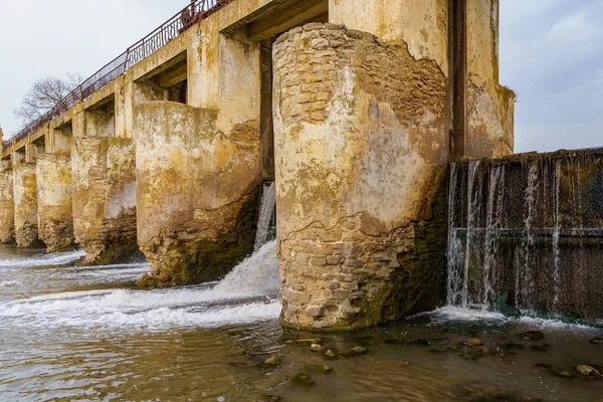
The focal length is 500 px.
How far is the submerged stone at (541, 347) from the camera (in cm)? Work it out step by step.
Edges: (531, 346), (549, 346)
Physical size ≈ 17.8 cm
Size in the image = 549 − 531 = 18 px
Distance = focal length × physical size ÷ size in the image = 500 × 17.8 ÷ 18 = 494.4 cm
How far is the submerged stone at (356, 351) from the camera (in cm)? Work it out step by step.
Edges: (344, 352), (366, 349)
Physical size ≈ 22.1 cm
Size in the image = √((366 − 344)² + (352 − 349)²) = 22 px
Distance = focal length × physical size ÷ size in the image = 500 × 22.1 ÷ 22 = 502.3 cm
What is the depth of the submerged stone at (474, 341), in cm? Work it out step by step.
Edges: (462, 343), (483, 343)
Physical size ≈ 20.5 cm
Size in the image = 483 − 462 = 21 px
Distance = focal length × physical size ÷ size in the image = 500 × 20.5 ÷ 21 = 488.1 cm
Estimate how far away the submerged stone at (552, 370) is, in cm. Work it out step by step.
Edges: (535, 364), (574, 377)
Physical size ≈ 34.2 cm
Size in the image = √((574 − 535)² + (377 − 364)²) = 41 px
Distance = focal length × physical size ÷ size in the image = 500 × 34.2 ÷ 41 = 417.1 cm
